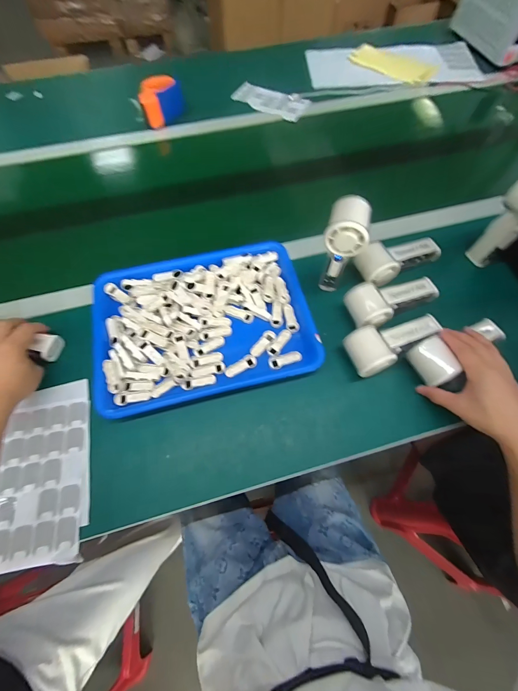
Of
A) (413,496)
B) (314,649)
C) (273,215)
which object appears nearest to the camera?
(314,649)

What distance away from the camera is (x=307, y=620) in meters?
0.392

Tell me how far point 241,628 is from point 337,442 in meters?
0.308

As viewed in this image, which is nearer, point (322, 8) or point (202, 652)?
point (202, 652)

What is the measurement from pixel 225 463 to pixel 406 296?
38.0cm

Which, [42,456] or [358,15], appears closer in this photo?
[42,456]

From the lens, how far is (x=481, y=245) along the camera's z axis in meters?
0.493

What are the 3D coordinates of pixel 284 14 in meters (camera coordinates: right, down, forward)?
(0.155, -1.994, 1.692)

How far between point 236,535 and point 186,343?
1.195 ft

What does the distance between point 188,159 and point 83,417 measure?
659 millimetres

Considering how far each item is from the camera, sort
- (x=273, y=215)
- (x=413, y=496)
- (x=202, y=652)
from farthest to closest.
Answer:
1. (x=413, y=496)
2. (x=273, y=215)
3. (x=202, y=652)

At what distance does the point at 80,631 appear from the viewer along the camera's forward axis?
49.1 cm

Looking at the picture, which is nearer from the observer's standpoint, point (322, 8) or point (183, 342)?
point (183, 342)

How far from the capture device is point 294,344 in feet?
1.462

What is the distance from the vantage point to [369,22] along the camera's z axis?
1823 mm

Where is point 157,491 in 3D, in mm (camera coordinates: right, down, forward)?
(-137, 196, 378)

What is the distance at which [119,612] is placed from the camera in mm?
553

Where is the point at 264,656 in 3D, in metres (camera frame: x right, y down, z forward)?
(0.008, 0.420, 0.379)

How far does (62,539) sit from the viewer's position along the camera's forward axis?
34.8 centimetres

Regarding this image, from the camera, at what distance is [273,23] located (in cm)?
172.5

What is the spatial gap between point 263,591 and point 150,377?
0.387 metres

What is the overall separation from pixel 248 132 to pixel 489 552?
103.1cm

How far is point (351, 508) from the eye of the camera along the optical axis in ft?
1.736
